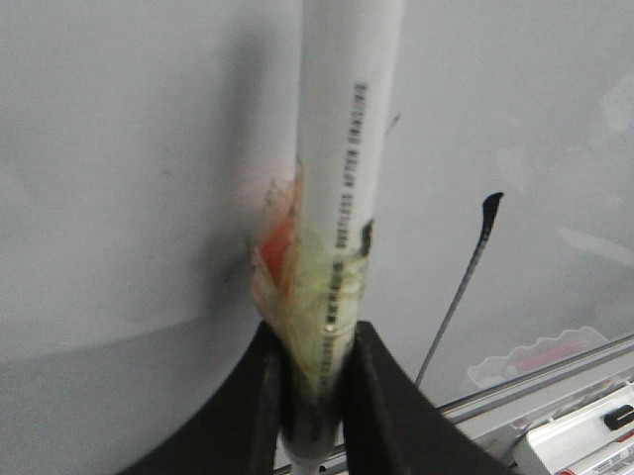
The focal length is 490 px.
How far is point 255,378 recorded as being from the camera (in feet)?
0.279

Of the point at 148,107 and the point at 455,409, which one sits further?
the point at 455,409

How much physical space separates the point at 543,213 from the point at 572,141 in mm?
32

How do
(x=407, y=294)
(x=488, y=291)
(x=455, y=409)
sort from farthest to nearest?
(x=455, y=409) > (x=488, y=291) > (x=407, y=294)

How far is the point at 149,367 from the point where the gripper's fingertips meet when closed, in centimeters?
4.9

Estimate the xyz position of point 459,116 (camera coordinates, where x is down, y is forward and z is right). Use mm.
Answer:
(-26, 128, 37)

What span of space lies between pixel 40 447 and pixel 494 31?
15.9 centimetres

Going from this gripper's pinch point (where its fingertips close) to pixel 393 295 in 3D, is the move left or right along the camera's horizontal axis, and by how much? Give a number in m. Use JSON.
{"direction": "right", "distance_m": 0.027}

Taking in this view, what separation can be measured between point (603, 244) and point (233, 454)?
0.711 ft

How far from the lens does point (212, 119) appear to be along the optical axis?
0.096 metres

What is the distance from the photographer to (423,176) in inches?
5.38

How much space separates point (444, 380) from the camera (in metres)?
0.242

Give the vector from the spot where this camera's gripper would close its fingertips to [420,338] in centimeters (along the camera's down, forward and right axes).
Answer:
(1.7, 8.4, 4.2)

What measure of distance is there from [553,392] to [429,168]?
0.998 feet

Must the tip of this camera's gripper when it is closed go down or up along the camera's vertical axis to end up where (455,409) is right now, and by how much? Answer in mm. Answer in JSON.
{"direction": "down", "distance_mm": 72}

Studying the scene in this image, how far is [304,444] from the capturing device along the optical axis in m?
0.101

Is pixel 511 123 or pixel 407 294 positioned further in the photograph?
pixel 407 294

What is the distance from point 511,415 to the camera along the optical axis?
0.338 metres

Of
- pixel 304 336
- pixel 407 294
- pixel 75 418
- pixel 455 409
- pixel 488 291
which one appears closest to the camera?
pixel 304 336

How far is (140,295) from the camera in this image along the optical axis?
0.116 metres

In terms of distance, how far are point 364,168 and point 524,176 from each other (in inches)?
4.00

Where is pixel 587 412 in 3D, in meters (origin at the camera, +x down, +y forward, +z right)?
(0.188, 0.477, 0.261)

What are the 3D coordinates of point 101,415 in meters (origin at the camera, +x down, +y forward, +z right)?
(0.055, 0.137, -0.060)

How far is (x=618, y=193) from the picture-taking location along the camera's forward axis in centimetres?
20.0

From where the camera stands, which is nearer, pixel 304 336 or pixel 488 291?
pixel 304 336

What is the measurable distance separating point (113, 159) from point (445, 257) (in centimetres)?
11.5

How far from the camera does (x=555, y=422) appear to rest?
44.6cm
